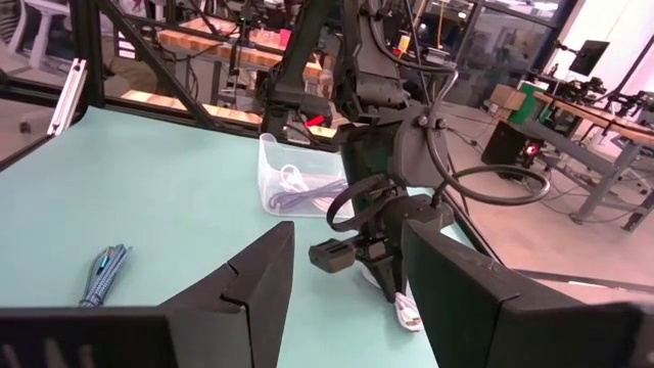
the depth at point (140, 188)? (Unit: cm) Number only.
48.6
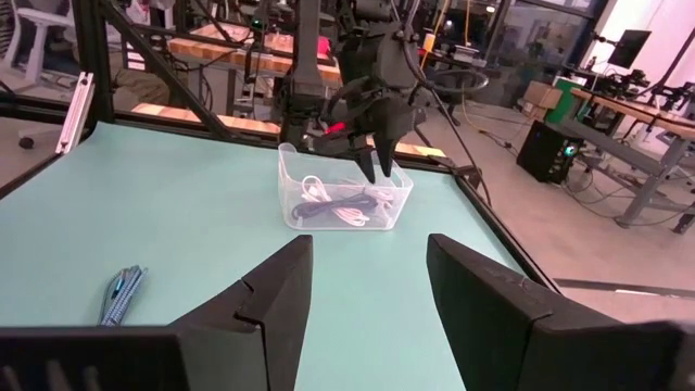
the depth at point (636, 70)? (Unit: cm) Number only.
319.5
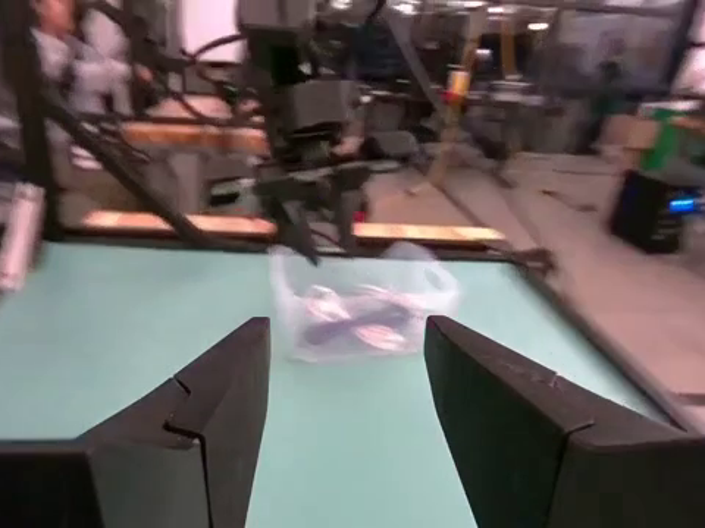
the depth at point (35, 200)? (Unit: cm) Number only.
61.4
